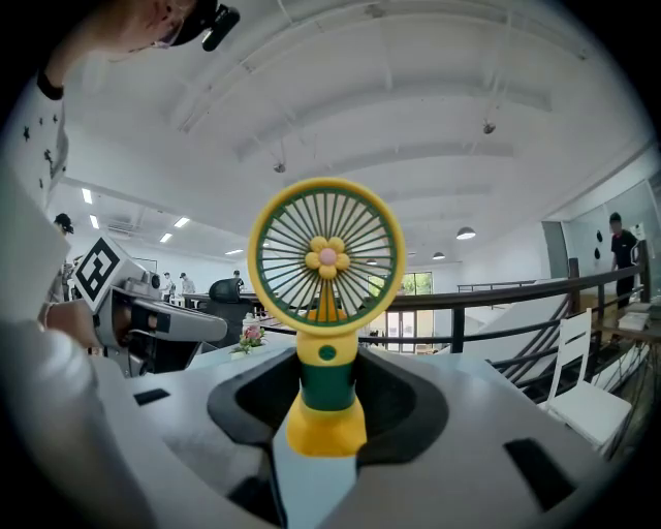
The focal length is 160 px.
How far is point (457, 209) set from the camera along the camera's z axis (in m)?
4.003

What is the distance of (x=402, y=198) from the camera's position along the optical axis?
3.936m

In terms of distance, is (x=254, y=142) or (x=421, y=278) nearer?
(x=254, y=142)

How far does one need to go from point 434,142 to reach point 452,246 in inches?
174.10

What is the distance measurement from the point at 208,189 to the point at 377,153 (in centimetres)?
330.9

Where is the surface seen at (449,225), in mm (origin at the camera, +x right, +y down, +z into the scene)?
(4413, -1604, 4804)

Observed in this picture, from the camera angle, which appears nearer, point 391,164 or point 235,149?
point 235,149

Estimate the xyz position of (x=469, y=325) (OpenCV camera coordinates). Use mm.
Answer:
(4445, 1807, 3821)

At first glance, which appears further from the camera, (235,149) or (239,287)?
(235,149)

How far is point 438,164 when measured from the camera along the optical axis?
2.723 m

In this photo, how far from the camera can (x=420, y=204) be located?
13.410 ft

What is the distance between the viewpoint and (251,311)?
0.954 metres

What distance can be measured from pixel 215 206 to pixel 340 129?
101.89 inches

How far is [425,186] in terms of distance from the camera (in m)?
3.522

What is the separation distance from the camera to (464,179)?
2950 mm

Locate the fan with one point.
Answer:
(326, 258)

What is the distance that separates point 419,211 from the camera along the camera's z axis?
441.7 cm

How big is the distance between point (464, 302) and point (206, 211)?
3.445 meters
